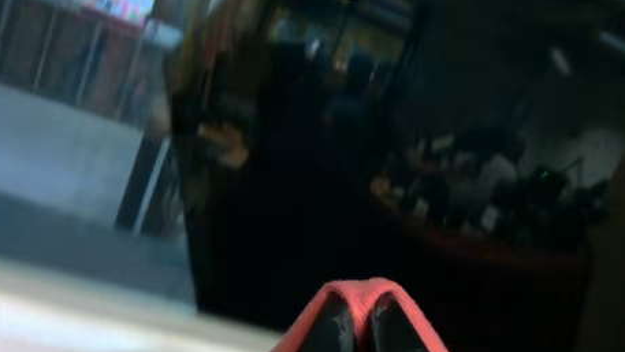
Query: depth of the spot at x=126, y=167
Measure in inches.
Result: 17.2 inches
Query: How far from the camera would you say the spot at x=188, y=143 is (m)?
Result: 0.437 metres
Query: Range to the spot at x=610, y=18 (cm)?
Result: 43.9 centimetres
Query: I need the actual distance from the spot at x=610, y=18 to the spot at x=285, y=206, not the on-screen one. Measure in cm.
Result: 40.3 centimetres
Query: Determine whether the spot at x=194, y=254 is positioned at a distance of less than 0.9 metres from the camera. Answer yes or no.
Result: Yes
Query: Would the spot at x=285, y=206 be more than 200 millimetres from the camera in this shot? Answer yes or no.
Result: Yes
